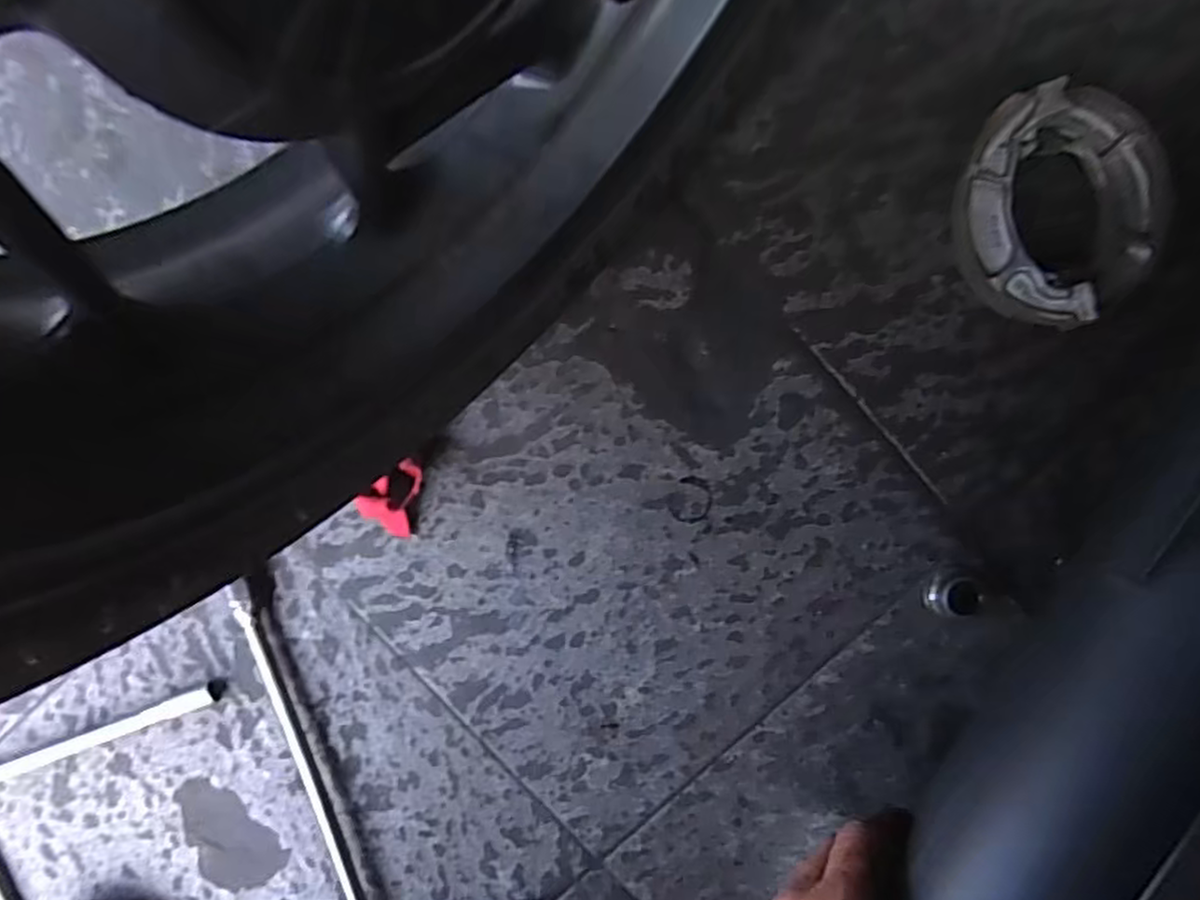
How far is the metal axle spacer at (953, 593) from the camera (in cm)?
41.6
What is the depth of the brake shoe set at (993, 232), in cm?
38.6
